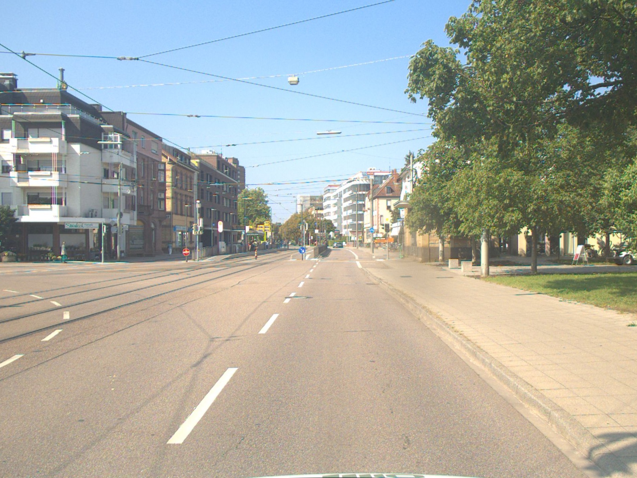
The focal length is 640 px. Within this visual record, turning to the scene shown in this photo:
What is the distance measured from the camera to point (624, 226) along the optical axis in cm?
966

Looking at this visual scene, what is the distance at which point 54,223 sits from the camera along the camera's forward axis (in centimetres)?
5830

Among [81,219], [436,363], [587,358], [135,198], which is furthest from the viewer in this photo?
[135,198]

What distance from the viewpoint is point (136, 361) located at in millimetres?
8699

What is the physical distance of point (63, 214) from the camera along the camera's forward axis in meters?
57.1

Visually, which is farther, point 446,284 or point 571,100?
point 446,284

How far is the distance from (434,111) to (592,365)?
10.7m

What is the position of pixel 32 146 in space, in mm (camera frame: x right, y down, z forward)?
(-24727, -7647, 56523)

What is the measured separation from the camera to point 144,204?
240 ft

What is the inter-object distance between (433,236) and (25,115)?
37.1 metres

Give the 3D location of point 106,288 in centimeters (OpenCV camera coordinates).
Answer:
(-744, 168, 2288)

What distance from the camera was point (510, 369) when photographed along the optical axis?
717 centimetres

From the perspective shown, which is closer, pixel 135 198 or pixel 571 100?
pixel 571 100

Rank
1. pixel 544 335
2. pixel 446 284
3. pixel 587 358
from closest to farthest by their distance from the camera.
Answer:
pixel 587 358 < pixel 544 335 < pixel 446 284

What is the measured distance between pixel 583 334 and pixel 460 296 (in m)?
7.25

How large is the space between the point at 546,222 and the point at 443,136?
1524cm

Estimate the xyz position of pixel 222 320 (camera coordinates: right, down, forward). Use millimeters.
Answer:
(-1906, 1536, 12880)

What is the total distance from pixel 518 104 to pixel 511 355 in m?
9.67

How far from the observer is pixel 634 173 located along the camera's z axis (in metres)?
9.50

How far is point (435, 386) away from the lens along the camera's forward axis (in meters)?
6.92

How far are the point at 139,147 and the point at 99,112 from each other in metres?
6.58

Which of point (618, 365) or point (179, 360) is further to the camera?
point (179, 360)

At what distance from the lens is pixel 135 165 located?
223ft
